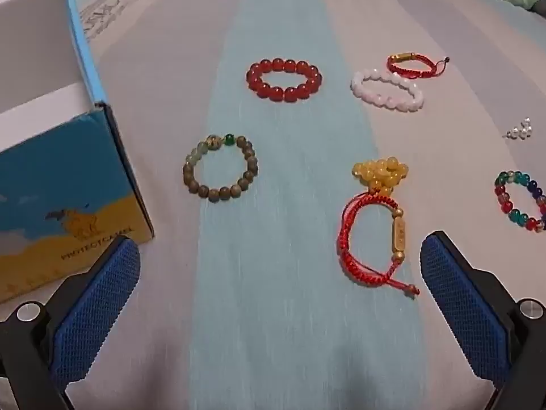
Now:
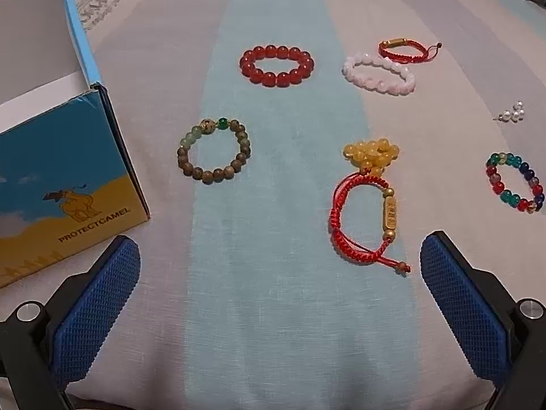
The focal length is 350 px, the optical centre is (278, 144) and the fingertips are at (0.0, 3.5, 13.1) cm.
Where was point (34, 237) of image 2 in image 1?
[36, 255]
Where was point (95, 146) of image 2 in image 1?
[98, 166]
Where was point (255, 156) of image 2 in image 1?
[262, 174]
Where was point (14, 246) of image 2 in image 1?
[15, 264]
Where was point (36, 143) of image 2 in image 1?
[37, 163]
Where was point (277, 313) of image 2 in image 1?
[282, 336]
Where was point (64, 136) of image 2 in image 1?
[67, 156]
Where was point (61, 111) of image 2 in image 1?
[64, 129]
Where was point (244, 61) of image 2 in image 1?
[251, 74]
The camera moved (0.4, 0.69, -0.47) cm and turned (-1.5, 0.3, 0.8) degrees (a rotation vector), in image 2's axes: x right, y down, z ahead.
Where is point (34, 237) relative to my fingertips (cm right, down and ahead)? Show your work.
Match in image 1: (36, 255)
Lens distortion: too large to triangulate
Depth by eye ≈ 17.1 cm
Right of the camera ≈ -15.0 cm
Down from the camera ≈ 5.7 cm
Offset = (right, down, depth) − fingertips = (-15.0, 5.7, 17.1) − (0.0, 3.5, 13.1) = (-15.0, 2.2, 4.0) cm
Between the fingers? no
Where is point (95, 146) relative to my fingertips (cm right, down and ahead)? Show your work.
Match in image 1: (98, 166)
Lens distortion: too large to triangulate
Depth by eye ≈ 16.5 cm
Right of the camera ≈ -9.6 cm
Down from the camera ≈ 0.1 cm
Offset = (right, down, depth) − fingertips = (-9.6, 0.1, 16.5) − (0.0, 3.5, 13.1) = (-9.6, -3.4, 3.4) cm
Between the fingers? no
